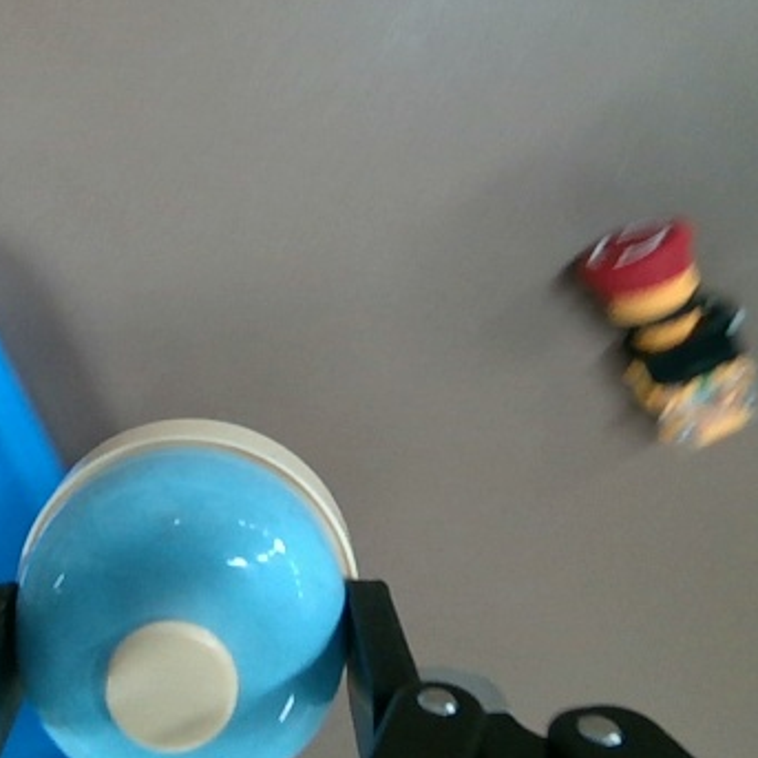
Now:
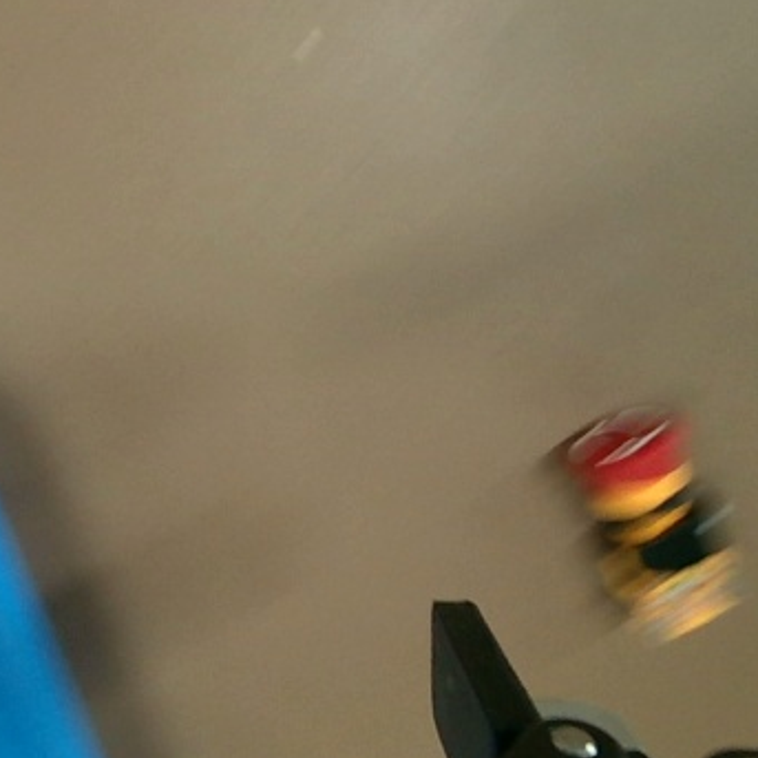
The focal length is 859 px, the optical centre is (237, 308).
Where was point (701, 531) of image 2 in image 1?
[732, 331]
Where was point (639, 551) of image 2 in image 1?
[666, 358]
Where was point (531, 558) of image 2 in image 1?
[554, 375]
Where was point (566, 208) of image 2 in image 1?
[570, 1]
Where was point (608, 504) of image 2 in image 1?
[628, 311]
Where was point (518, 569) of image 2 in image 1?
[541, 387]
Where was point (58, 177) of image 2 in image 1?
[37, 20]
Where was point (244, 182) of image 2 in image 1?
[224, 6]
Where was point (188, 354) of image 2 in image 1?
[184, 189]
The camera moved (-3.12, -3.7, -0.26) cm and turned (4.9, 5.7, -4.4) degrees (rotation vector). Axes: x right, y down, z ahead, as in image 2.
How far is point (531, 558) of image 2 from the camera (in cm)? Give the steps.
In image 1: (554, 375)
Lens distortion: small
Without the rotation = (554, 375) rotated by (-4.9, -5.7, 4.4) degrees = (454, 467)
Disparity in y = 467 − 558 = -91 px
Pixels from centre = 467 − 308 = 159 px
Depth = (focal length × move down − pixels from centre × move ahead) / disparity = (859 × (-3.7) − 159 × (-0.26)) / (-91) = (-3178.3 − (-41.34)) / (-91) = -3136.96 / (-91) = 34.5 cm
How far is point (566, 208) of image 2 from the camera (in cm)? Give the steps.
In image 1: (570, 1)
Lens distortion: small
Without the rotation = (570, 1) rotated by (-4.9, -5.7, 4.4) degrees = (487, 112)
Disparity in y = 112 − 208 = -96 px
Pixels from centre = 112 − 308 = -196 px
Depth = (focal length × move down − pixels from centre × move ahead) / disparity = (859 × (-3.7) − (-196) × (-0.26)) / (-96) = (-3178.3 − 50.96) / (-96) = -3229.26 / (-96) = 33.6 cm
